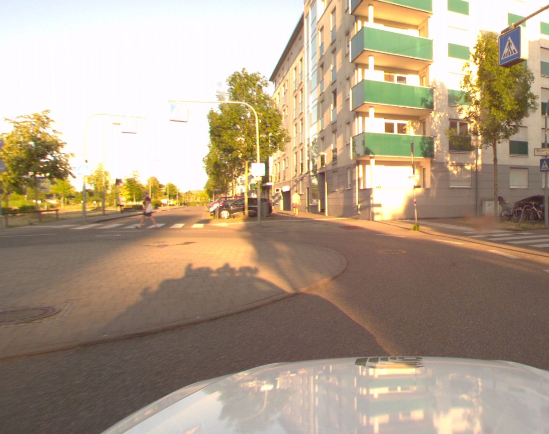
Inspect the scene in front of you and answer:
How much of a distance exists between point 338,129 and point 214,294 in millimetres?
22218

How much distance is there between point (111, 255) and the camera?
12.3m

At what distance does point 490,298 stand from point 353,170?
63.8 ft

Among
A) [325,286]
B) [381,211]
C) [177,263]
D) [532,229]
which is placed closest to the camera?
[325,286]

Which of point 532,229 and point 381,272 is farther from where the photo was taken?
point 532,229

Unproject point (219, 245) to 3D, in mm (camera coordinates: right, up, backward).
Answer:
(-1531, -872, -13988)

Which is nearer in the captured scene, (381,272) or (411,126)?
(381,272)

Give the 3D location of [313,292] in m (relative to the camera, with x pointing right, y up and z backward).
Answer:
(0.70, -1.22, -6.96)

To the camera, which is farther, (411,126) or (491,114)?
(411,126)

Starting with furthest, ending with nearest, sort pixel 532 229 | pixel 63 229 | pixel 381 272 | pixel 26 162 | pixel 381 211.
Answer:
pixel 26 162
pixel 63 229
pixel 381 211
pixel 532 229
pixel 381 272

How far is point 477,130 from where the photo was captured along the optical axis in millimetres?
19860

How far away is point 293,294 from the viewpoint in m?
6.65

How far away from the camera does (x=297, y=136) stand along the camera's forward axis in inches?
1615

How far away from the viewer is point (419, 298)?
615 centimetres

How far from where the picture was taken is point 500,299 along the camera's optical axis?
18.8ft

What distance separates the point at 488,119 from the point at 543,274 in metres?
11.4

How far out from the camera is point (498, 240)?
13026mm

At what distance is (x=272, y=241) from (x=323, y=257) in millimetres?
4787

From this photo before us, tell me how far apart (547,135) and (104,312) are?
28.7 metres

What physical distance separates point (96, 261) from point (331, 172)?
67.5 feet

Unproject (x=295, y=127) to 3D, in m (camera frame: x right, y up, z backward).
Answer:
(2.47, 8.95, -42.35)

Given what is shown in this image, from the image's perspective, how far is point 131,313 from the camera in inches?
248

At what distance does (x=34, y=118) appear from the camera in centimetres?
2889
